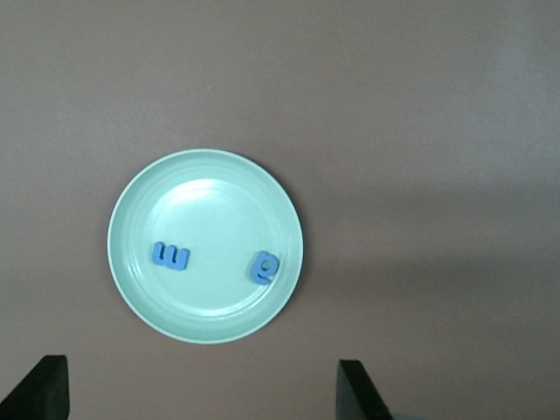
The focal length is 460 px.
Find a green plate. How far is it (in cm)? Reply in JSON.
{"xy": [206, 203], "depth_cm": 47.8}
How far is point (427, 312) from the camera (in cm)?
47.4
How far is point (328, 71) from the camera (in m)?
0.460
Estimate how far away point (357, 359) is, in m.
0.484
